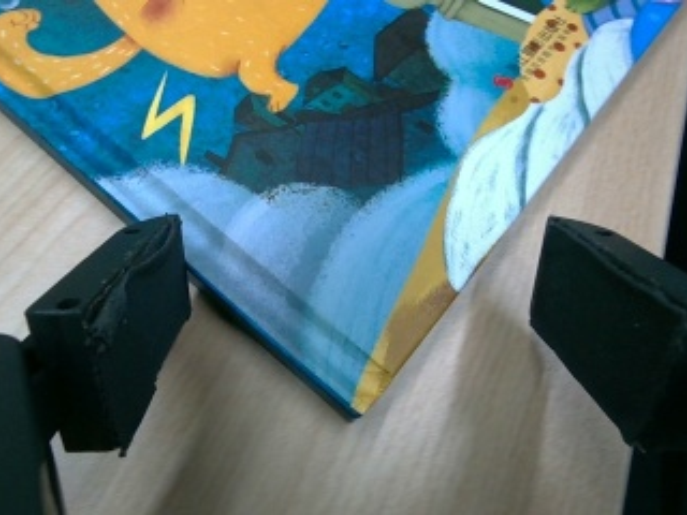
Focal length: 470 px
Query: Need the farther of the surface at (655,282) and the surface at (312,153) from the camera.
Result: the surface at (312,153)
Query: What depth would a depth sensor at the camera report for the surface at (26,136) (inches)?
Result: approx. 4.5in
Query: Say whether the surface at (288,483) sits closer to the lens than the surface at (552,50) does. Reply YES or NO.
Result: YES
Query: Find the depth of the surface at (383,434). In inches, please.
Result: approx. 3.7in
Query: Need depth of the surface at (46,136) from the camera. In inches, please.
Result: approx. 4.3in
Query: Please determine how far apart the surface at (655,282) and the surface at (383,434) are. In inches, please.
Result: approx. 2.2in
